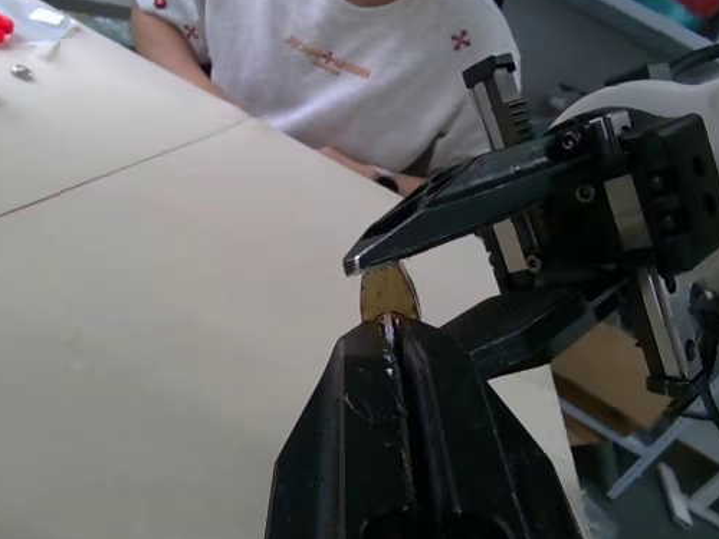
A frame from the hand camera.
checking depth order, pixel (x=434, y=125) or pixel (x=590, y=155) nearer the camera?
pixel (x=590, y=155)
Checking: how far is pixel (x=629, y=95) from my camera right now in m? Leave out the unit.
0.162
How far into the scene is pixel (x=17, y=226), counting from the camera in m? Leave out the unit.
0.315
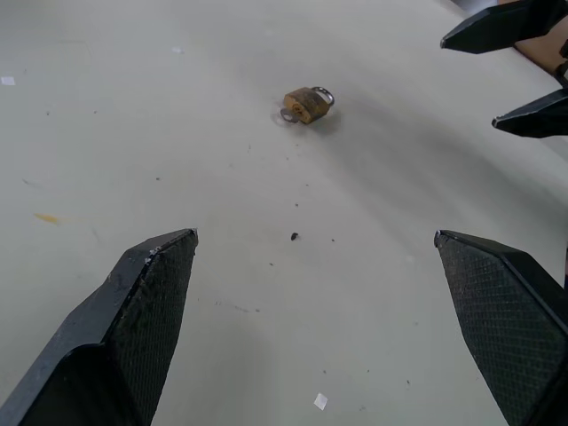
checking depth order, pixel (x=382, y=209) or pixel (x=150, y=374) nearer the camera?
pixel (x=150, y=374)
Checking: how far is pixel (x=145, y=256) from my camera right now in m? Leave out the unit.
0.074
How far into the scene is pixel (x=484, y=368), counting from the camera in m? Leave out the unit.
0.077
